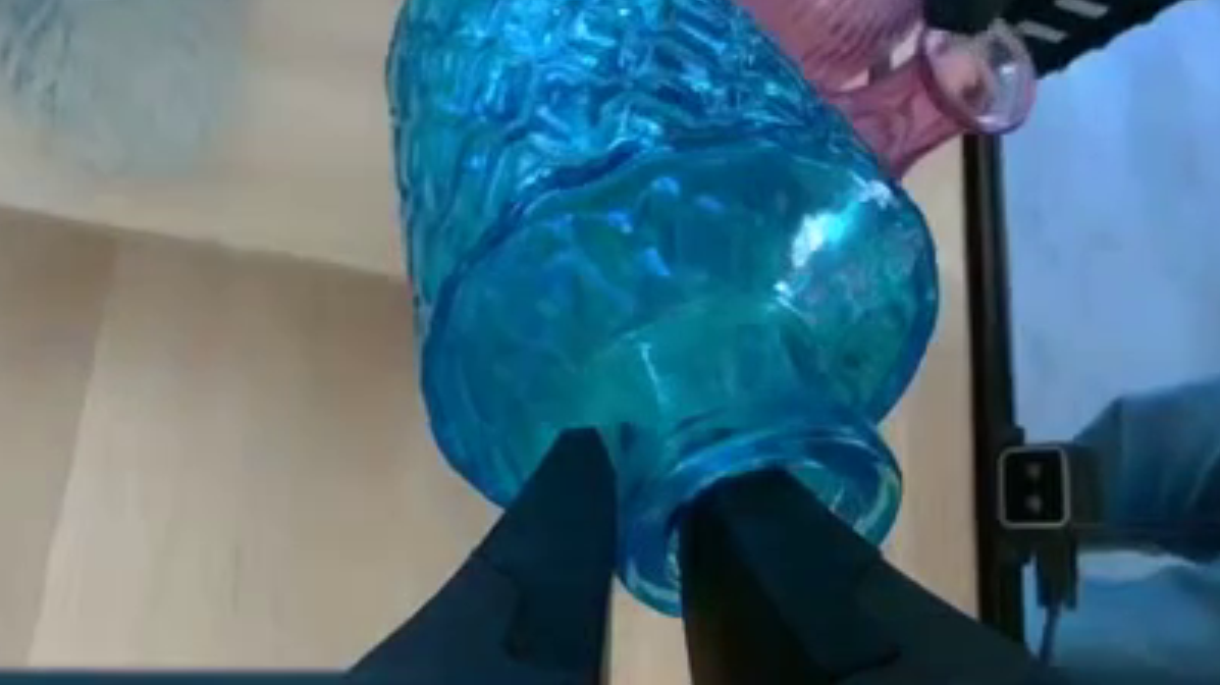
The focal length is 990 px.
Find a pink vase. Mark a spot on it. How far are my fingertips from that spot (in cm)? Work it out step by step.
Where the fingertips would meet: at (635, 470), depth ≈ 11.0 cm
Pink vase: at (958, 90), depth ≈ 25.6 cm
Ahead = object depth - fingertip depth = 25.6 - 11.0 = 14.6 cm
Right of the fingertips ≈ 9.8 cm
Down from the fingertips ≈ -7.3 cm
Total distance = √(ahead² + right² + down²) = √(14.6² + 9.8² + (-7.3)²) = 19.0 cm
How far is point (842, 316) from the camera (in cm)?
12.1
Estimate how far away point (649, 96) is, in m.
0.133
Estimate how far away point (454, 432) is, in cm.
14.0
